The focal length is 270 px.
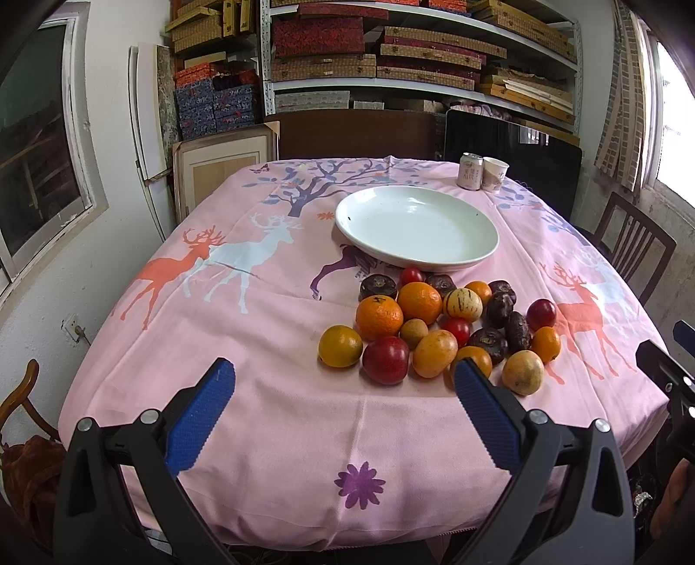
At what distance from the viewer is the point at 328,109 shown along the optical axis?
3.798ft

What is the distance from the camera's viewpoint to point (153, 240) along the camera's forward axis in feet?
4.040

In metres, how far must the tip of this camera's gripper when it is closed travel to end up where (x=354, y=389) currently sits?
0.098

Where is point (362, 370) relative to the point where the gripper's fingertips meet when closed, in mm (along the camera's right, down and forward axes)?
(17, 39, 98)

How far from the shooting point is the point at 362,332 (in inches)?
9.77

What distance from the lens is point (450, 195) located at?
46.1 cm

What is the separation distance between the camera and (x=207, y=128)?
124.5 cm

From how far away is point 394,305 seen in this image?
24.7 cm

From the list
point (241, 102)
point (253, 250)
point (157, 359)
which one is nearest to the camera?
point (157, 359)

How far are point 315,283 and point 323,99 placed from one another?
1.290 m

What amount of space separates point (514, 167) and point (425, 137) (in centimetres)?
53.4

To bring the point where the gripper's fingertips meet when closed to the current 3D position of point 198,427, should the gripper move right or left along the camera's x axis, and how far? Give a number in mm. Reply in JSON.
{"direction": "left", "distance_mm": 50}

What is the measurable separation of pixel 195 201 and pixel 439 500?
1.641 m

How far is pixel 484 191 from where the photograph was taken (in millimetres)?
603

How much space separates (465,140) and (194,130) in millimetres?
1551

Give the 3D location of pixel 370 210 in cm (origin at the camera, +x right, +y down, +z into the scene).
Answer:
(4.7, -13.5, 45.9)

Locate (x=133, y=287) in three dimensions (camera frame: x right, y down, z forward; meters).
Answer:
(-0.308, 0.002, 0.302)

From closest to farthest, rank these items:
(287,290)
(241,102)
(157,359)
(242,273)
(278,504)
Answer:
1. (278,504)
2. (157,359)
3. (287,290)
4. (242,273)
5. (241,102)

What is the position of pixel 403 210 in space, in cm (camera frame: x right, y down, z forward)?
(11.0, -14.0, 47.1)

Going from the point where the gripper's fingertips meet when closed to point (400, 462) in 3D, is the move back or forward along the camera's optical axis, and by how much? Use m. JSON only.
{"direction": "forward", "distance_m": 0.021}

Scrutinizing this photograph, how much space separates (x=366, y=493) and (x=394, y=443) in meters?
0.042

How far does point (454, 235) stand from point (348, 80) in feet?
3.849

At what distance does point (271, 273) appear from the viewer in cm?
33.6

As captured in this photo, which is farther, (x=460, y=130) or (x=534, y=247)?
(x=460, y=130)

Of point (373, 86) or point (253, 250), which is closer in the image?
point (253, 250)

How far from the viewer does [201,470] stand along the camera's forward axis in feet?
0.467

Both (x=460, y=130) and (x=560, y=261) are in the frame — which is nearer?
(x=560, y=261)
